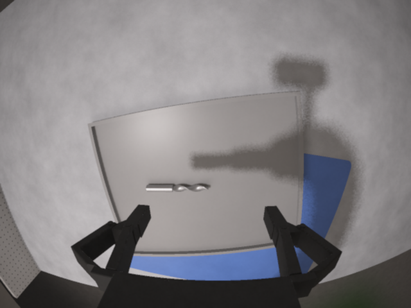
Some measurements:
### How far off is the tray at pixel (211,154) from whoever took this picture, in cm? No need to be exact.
I'd estimate 27cm.

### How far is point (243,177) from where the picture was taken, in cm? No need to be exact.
Roughly 28cm.

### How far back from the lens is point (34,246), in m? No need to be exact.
Depth: 0.37m.

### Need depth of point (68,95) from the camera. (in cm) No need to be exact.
About 27cm.

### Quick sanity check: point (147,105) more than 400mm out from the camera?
No

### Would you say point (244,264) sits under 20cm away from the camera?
No

